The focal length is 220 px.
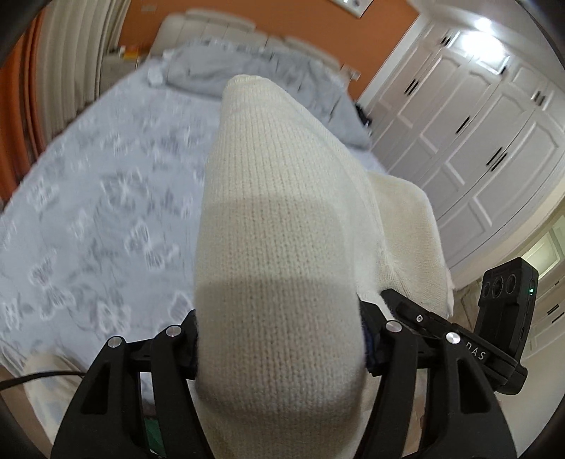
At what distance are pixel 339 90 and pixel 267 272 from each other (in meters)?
1.993

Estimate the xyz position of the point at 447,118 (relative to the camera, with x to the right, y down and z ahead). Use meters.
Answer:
(1.511, -1.013, 1.351)

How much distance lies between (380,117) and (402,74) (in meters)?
0.650

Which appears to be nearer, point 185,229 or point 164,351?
point 164,351

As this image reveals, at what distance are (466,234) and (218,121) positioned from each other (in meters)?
1.824

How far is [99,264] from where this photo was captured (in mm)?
302

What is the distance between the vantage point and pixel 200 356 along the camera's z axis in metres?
0.068

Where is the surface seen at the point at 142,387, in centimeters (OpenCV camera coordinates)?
(-22.6, 25.7, 22.7)

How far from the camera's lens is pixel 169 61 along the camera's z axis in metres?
0.912

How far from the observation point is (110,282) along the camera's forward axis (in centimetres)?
29.9

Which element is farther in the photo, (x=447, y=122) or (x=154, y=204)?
(x=447, y=122)

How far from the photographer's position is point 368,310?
0.092m

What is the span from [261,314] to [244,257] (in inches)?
0.87

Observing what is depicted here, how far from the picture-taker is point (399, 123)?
6.116 ft

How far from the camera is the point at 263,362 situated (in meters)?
0.064

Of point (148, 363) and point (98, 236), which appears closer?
point (148, 363)

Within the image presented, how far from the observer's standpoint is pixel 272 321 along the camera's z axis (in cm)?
6.9

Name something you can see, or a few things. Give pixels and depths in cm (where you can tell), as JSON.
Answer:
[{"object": "grey patterned bed", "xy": [106, 198], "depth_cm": 38.1}, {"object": "cream knitted garment", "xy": [283, 212]}]
